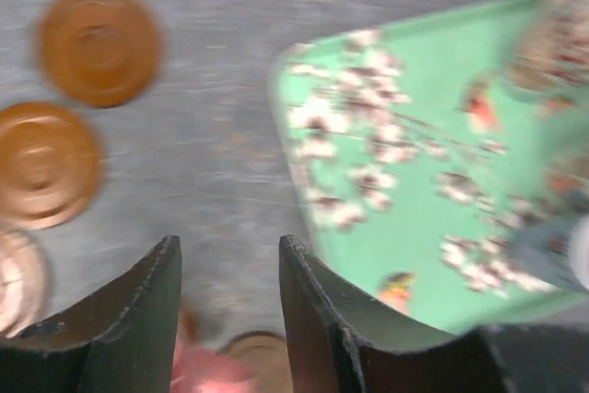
Between saying the brown coaster @ column 99, row 36 is on the photo's right and saying it is on the photo's left, which is accurate, the first or the second?
the second
Suppose the lens faces south horizontally: is the cup more to the west or east of the image centre?
west
